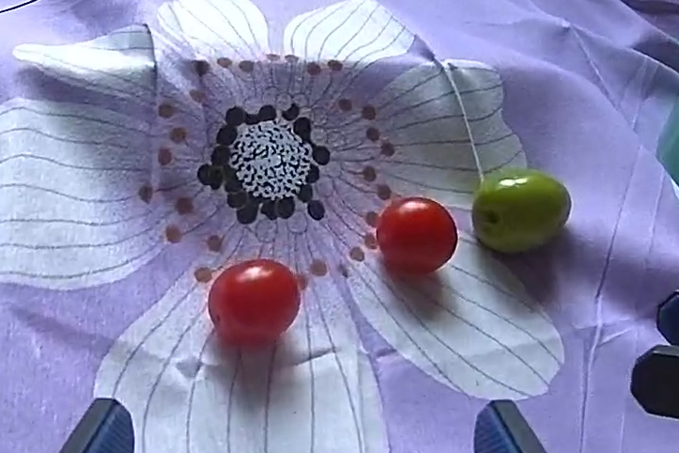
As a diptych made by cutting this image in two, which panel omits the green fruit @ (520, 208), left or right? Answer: left
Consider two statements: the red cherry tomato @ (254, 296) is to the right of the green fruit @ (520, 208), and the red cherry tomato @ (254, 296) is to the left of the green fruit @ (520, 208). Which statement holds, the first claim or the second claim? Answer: the second claim
